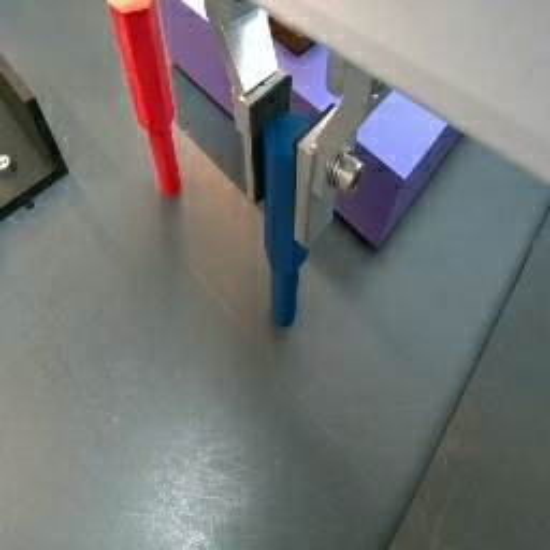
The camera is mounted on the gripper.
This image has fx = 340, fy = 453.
pixel (71, 112) camera depth = 0.275 m
depth reading for pixel (415, 355) = 0.202 m
camera distance pixel (166, 185) minus pixel (316, 132) = 0.116 m
distance camera to pixel (531, 205) = 0.259 m
distance from pixel (316, 132) to pixel (415, 355) = 0.132 m
